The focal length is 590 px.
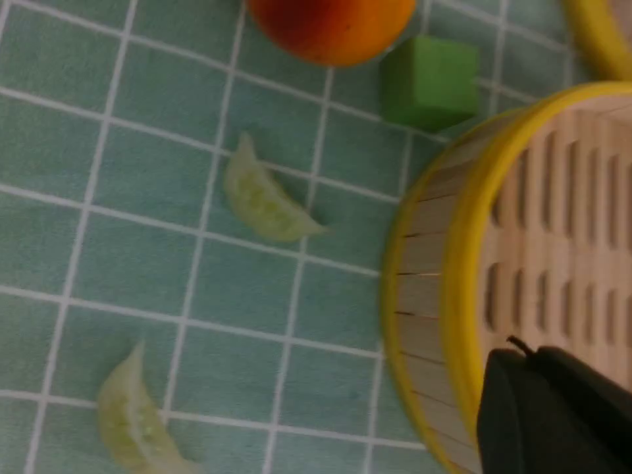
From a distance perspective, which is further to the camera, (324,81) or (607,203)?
(607,203)

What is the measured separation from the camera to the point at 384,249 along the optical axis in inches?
12.06

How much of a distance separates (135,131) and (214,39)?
61 mm

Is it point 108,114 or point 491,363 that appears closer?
point 491,363

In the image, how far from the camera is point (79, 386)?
24.6 cm

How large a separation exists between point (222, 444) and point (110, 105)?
160 mm

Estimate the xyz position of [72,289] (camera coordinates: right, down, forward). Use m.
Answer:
(-0.103, 0.022, 0.249)

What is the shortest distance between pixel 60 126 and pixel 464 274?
7.17 inches

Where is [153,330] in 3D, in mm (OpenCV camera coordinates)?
(-71, 41, 259)

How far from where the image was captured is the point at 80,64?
262mm

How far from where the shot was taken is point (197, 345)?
26.6cm

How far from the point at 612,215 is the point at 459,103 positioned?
0.115 m

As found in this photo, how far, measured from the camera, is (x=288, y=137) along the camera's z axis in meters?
0.295

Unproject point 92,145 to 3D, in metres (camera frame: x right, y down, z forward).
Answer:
(-0.098, -0.040, 0.259)

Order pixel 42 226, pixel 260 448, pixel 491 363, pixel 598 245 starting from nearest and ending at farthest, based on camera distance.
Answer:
pixel 491 363 < pixel 42 226 < pixel 260 448 < pixel 598 245

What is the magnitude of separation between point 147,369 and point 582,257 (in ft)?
0.748

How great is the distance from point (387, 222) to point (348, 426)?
104 millimetres

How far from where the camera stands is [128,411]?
0.250 metres

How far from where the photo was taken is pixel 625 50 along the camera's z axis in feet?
1.150

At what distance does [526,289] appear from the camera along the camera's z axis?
29.6 cm

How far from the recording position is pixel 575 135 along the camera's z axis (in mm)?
329

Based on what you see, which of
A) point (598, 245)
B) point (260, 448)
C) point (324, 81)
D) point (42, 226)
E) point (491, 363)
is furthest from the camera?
point (598, 245)

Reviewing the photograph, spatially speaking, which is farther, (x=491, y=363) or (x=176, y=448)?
(x=176, y=448)
